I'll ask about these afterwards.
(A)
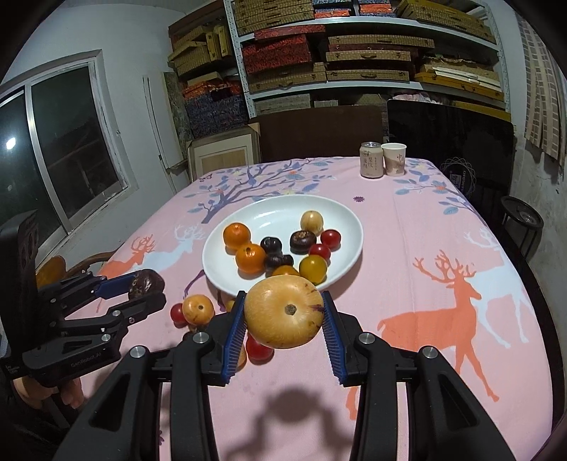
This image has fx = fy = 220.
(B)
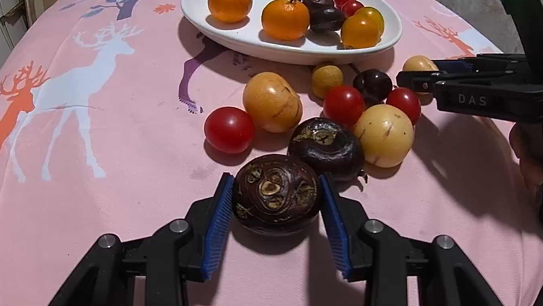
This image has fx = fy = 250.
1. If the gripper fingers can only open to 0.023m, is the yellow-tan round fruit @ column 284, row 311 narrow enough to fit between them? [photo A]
No
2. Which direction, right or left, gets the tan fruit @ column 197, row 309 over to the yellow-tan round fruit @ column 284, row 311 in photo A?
Right
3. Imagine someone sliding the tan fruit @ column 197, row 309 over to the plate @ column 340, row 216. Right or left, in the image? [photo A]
Right
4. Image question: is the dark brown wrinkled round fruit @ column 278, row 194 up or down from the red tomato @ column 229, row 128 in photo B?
Down
